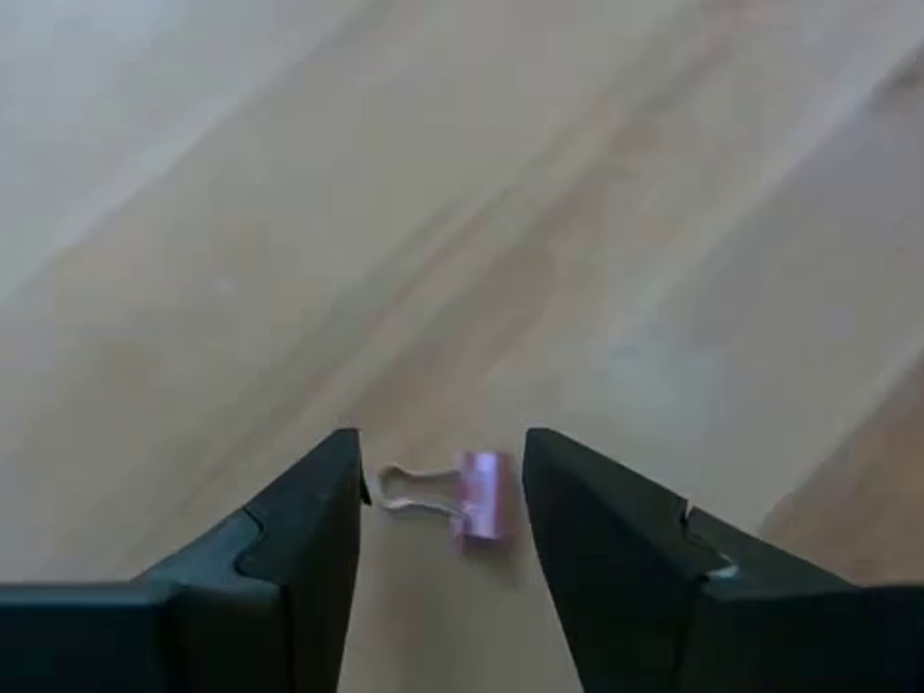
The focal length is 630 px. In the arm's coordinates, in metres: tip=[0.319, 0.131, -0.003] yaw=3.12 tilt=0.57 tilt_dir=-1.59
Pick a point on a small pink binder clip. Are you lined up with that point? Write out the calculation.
Small pink binder clip: pixel (476, 511)
Going straight down, the gripper lands at: (449, 463)
Error right in the picture ≈ 0.005 m
Error up in the picture ≈ -0.009 m
Picture right, in the arm's axes = (cos(yaw), sin(yaw)) = (cos(3.12), sin(3.12)) = (-1.000, 0.022)
Picture up, in the arm's axes = (-sin(yaw), cos(yaw)) = (-0.022, -1.000)
Move = error right × picture right + error up × picture up = 0.005 × (-1.000, 0.022) + (-0.009) × (-0.022, -1.000) = (-0.005, 0.009) m
Goal = tip + move = (0.319, 0.131) + (-0.005, 0.009) = (0.314, 0.140) m
Length of the move = √((-0.005)² + 0.009²) = 0.010 m
Lined up (within 0.02 m)? 0.010 < 0.02, so yes
